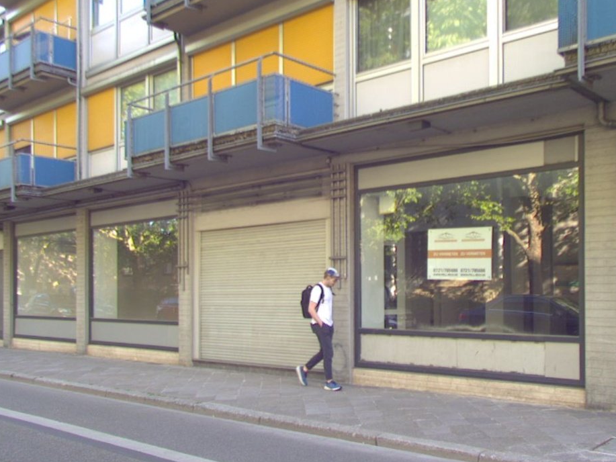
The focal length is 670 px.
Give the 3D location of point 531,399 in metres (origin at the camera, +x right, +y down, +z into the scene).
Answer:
(2.83, 2.09, 8.33)

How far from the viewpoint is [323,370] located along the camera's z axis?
977cm

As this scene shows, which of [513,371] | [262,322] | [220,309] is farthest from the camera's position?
[220,309]

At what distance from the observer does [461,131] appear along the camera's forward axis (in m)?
9.22

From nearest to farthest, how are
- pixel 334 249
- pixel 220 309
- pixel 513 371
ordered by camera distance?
1. pixel 513 371
2. pixel 334 249
3. pixel 220 309

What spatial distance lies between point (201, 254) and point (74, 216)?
472 cm

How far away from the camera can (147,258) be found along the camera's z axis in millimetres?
21755

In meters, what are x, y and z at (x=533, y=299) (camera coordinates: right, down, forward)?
(6.53, 1.93, 19.18)

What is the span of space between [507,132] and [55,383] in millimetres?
8669

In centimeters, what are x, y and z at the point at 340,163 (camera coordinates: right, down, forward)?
(52, -102, 1063)

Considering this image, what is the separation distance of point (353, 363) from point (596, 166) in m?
4.49

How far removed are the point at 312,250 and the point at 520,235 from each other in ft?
19.9

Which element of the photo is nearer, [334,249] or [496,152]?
[496,152]

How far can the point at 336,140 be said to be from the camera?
976cm

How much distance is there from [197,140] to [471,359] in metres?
5.40

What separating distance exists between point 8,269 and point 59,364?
5319mm

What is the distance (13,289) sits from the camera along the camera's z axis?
60.6 feet

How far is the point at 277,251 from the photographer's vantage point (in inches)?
458

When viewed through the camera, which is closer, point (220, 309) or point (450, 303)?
point (220, 309)

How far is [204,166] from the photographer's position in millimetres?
11651

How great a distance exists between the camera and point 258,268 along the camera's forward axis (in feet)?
39.2

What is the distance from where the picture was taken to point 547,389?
26.8 feet

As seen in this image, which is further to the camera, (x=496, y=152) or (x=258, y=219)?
(x=258, y=219)
